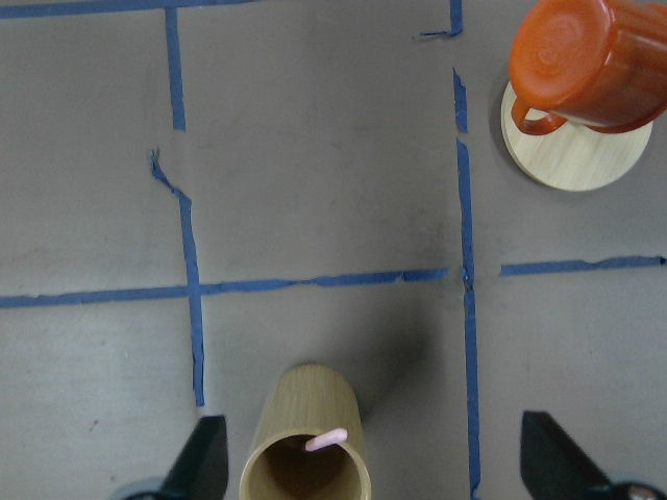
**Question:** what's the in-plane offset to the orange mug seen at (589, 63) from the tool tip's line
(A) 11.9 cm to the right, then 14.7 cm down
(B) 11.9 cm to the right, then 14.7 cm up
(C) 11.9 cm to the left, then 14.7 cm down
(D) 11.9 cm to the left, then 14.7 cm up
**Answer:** B

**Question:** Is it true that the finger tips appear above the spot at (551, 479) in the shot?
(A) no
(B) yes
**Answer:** B

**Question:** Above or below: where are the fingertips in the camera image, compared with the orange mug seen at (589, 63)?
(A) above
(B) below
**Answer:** B

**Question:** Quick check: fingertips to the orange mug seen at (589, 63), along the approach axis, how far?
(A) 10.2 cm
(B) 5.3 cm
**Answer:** A

